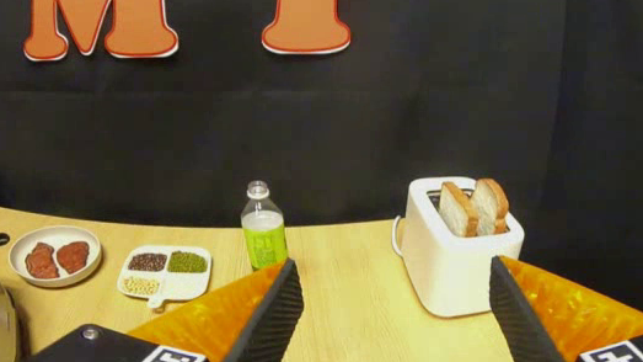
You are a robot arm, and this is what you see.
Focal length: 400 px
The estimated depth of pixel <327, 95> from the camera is 0.706 m.
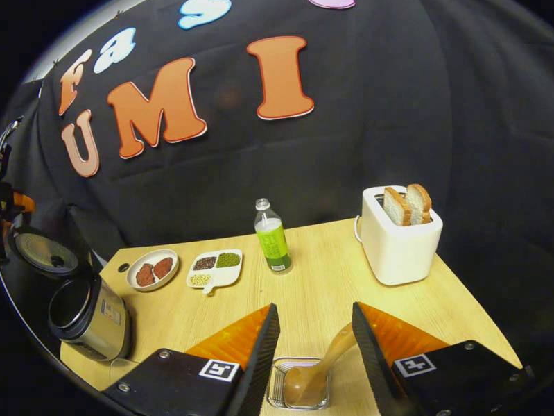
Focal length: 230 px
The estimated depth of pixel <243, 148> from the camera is 0.627 m.
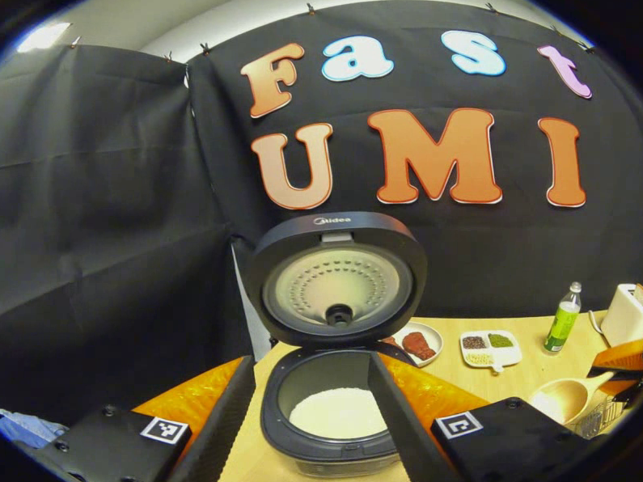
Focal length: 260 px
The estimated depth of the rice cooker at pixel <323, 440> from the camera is 0.211 m.
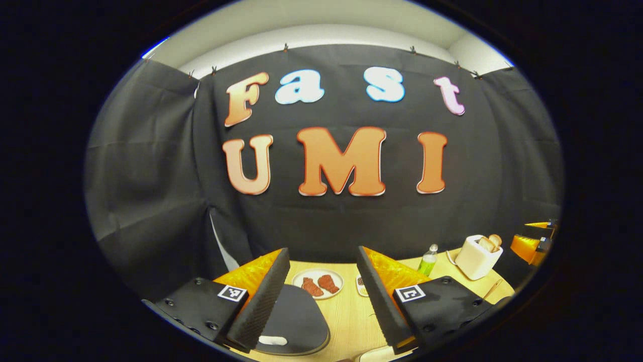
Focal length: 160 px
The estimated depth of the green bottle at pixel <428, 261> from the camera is 0.429 m.
